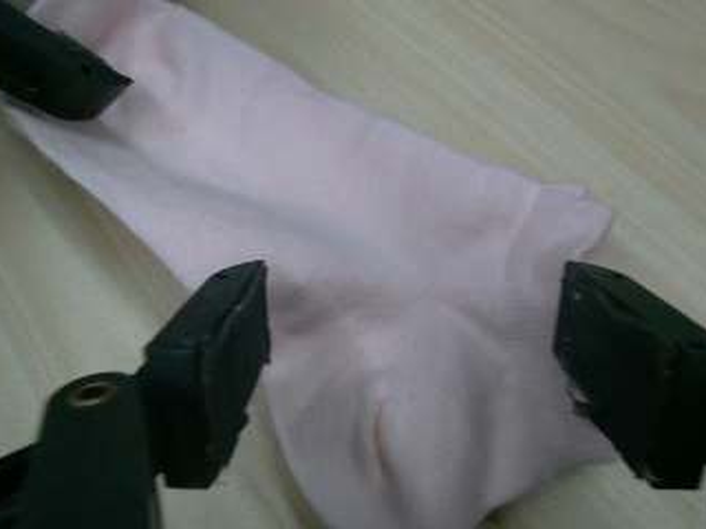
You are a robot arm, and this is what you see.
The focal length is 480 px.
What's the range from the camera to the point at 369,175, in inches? about 5.2 inches
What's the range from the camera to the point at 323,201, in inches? about 5.1 inches
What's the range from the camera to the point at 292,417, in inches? about 3.9 inches
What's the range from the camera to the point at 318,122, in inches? about 5.6 inches
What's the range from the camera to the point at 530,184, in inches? about 4.6 inches
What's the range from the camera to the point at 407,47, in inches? about 6.4 inches
